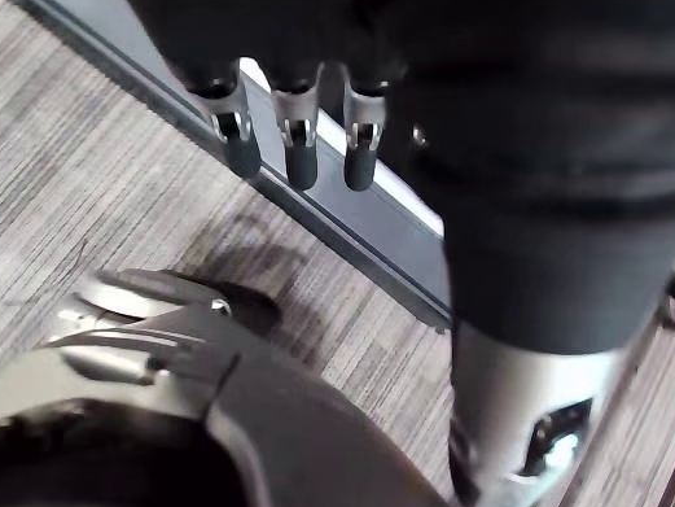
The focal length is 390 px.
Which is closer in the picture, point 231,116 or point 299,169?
point 231,116

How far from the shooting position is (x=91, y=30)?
0.431 m

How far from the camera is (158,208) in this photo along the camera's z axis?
0.557 m

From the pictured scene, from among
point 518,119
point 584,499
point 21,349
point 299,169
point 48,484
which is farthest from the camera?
point 584,499

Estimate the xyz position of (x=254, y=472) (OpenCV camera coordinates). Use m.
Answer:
(-0.020, 0.054, 0.094)

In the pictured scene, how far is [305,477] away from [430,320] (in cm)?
51.4

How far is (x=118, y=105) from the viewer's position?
1.824ft

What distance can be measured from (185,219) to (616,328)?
0.567 m

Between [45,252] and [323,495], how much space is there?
571 millimetres

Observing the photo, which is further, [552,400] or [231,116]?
[231,116]

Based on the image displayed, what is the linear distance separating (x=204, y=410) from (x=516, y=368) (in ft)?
0.302

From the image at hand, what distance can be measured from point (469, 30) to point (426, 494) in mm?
111

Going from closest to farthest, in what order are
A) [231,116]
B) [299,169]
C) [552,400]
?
[552,400] → [231,116] → [299,169]

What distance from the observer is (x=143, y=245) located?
54.8 cm

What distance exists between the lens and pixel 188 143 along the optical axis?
1.888 ft

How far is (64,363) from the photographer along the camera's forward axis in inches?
5.75

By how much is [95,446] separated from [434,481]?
2.098 feet

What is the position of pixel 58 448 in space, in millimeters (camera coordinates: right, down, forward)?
(-83, 58, 115)

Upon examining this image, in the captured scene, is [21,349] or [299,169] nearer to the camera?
[299,169]

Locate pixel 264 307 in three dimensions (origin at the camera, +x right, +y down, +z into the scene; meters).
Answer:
(-0.107, 0.081, 0.579)

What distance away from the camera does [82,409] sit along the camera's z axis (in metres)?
0.126

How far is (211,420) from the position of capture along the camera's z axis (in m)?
0.114

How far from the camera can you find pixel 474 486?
0.301ft
